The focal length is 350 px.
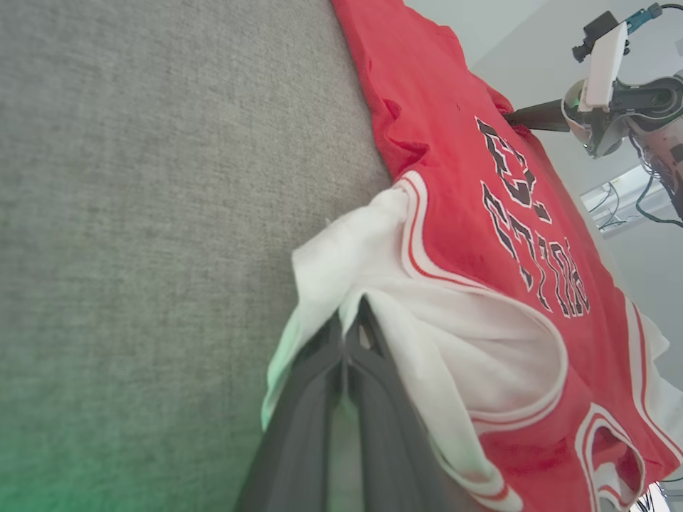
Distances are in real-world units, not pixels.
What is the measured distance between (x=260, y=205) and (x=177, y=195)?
2.3 cm

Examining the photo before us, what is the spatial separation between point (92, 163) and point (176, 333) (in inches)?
1.74

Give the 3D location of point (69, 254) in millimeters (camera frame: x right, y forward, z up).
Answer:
(-57, 73, 0)

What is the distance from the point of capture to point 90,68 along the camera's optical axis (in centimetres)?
8.7

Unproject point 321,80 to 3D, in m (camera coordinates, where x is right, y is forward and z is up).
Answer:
(-0.008, 0.142, 0.072)

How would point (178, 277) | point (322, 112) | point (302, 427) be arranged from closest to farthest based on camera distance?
point (302, 427) → point (178, 277) → point (322, 112)

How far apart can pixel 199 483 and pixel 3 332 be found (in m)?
0.049

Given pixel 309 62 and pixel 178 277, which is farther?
pixel 309 62

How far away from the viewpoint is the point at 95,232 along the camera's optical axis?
77mm

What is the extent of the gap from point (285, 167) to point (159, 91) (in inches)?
1.63

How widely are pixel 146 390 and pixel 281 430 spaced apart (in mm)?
34

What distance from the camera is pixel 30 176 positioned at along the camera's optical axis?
73 millimetres

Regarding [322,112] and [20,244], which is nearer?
[20,244]

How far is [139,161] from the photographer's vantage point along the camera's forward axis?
3.44 inches

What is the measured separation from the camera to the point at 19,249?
0.224ft

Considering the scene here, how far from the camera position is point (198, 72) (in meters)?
0.107

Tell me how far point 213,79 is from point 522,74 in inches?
32.31

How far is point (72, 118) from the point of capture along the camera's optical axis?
0.266ft

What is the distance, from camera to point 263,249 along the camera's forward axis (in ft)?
0.334

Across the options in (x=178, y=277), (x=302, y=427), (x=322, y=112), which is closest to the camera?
(x=302, y=427)

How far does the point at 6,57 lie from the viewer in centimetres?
7.6

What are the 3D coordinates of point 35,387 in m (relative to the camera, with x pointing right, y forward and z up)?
(-0.057, 0.065, -0.024)
